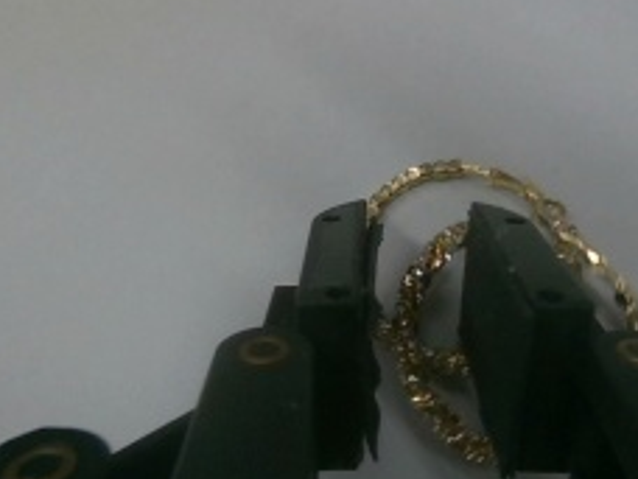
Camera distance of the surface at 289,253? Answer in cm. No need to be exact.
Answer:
13 centimetres
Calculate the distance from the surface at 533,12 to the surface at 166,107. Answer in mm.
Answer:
89 millimetres
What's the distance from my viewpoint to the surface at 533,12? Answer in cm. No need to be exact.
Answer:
14 centimetres
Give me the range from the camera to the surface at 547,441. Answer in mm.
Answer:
75 millimetres
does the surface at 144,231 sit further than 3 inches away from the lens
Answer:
Yep
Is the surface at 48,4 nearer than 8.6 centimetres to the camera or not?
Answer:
Nope
